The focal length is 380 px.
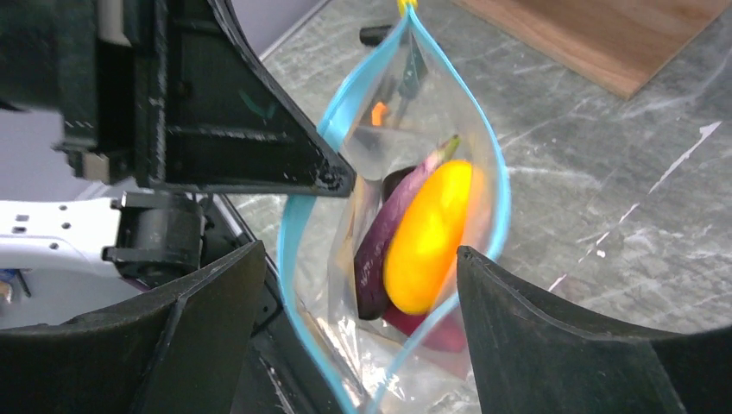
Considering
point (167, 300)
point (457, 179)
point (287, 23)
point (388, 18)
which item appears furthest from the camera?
point (287, 23)

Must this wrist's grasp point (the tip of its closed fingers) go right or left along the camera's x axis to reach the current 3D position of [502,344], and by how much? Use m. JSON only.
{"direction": "right", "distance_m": 0.039}

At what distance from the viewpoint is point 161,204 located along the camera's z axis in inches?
13.66

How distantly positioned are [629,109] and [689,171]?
0.083 metres

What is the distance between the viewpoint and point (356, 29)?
1.790ft

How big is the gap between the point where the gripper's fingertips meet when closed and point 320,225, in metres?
0.300

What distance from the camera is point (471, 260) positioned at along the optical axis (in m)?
0.127

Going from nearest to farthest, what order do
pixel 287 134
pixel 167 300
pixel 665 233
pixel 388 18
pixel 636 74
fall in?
pixel 167 300 < pixel 287 134 < pixel 665 233 < pixel 636 74 < pixel 388 18

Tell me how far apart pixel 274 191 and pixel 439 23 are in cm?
43.7

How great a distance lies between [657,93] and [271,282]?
461 mm

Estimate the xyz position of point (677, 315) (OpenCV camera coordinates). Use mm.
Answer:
(258, 93, 314)

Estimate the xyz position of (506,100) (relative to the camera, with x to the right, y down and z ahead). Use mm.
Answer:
(155, -122, 434)

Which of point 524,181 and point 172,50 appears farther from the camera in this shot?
point 524,181

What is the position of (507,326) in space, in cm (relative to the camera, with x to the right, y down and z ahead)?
(3.3, 3.0, 9.1)

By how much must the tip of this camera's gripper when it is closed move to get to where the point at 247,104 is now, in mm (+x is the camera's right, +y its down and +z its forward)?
(-45, -59, 2)

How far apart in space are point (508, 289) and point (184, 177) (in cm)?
12.7

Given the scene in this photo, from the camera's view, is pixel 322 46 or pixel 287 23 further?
pixel 287 23

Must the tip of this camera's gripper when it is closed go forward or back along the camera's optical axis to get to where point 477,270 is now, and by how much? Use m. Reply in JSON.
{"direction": "back", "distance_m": 0.031}

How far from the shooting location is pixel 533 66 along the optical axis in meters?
0.438

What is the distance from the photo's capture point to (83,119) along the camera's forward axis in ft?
0.392

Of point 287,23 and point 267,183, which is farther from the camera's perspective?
point 287,23

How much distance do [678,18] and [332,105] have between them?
17.40 inches

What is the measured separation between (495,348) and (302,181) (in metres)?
0.105

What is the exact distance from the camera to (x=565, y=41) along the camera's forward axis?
427mm

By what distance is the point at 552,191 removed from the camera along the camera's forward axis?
0.381 m

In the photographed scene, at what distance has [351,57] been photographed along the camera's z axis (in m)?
0.529

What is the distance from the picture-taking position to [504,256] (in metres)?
0.372
